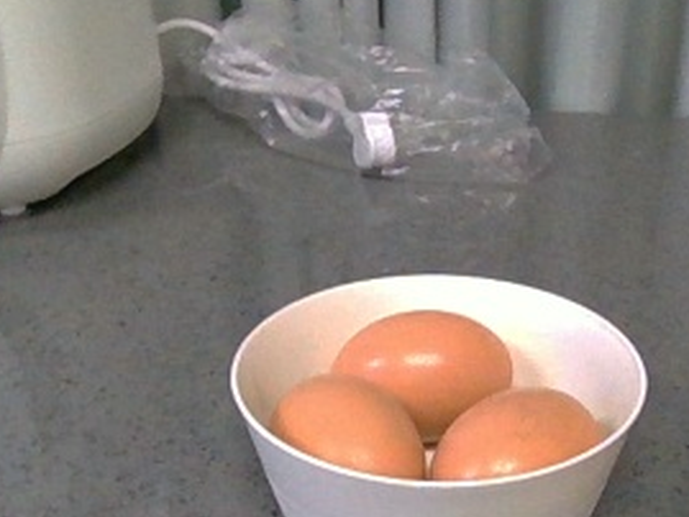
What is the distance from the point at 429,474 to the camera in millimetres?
282

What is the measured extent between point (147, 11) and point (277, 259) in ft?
0.659

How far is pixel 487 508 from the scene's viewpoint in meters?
0.246

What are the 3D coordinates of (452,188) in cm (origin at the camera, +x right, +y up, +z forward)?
(6.1, 3.8, 57.6)

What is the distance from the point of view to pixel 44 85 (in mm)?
505

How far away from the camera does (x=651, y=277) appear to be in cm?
46.0

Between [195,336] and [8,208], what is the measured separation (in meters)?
0.172

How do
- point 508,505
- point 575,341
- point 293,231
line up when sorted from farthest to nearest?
point 293,231, point 575,341, point 508,505

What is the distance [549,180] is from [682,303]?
16.3 centimetres

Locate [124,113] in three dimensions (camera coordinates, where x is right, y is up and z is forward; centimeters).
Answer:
(-11.8, 7.6, 57.2)

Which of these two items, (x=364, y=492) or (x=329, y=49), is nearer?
(x=364, y=492)

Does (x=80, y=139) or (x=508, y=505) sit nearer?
(x=508, y=505)

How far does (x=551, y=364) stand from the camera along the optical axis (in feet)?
1.076

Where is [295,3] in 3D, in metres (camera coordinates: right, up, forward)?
(-0.030, 0.163, 0.690)

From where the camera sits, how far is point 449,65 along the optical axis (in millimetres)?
606

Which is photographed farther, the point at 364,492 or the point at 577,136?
the point at 577,136

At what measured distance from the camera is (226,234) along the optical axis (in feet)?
1.696

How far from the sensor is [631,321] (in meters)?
0.422

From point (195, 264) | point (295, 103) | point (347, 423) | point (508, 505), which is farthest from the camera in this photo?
point (295, 103)

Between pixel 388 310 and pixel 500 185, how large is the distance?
0.256 m

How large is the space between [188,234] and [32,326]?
0.110m

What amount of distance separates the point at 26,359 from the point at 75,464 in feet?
0.267

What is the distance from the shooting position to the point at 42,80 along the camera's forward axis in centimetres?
50.3
